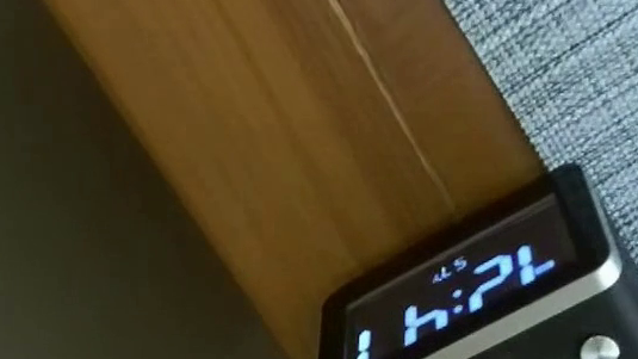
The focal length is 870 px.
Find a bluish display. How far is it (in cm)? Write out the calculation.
Position in the image: (458, 289)
Edge pixels: (346, 352), (566, 232)
Span in pixels = √((566 - 346)² + (352 - 232)²) = 251 px
True span ≈ 7.8 cm
Distance from the camera = focal length · true span / span in pixels = 870 · 7.8 / 251 = 27.0 cm
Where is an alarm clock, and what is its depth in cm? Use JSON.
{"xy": [510, 303], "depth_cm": 24.8}
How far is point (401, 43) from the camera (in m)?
0.275
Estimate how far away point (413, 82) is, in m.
0.280
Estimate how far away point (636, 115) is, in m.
0.277
